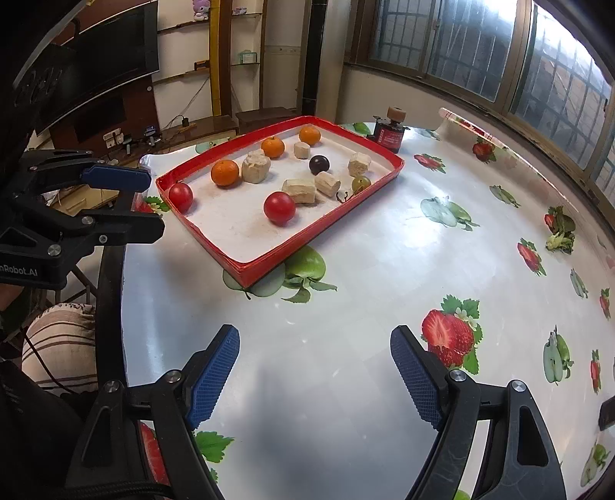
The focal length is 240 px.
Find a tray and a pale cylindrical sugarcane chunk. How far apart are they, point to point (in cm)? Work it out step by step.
Tray: pixel (227, 221), depth ≈ 23.9 cm
Pale cylindrical sugarcane chunk: pixel (327, 184), depth ≈ 26.6 cm
Offset across the image ≈ 11.9 cm
Depth offset = 26.6 - 23.9 = 2.7 cm
Distance = √(offset across the image² + depth offset²) = √(11.9² + 2.7²) = 12.2 cm
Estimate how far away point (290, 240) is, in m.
0.193
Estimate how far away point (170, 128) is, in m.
1.492
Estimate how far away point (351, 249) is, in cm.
23.4
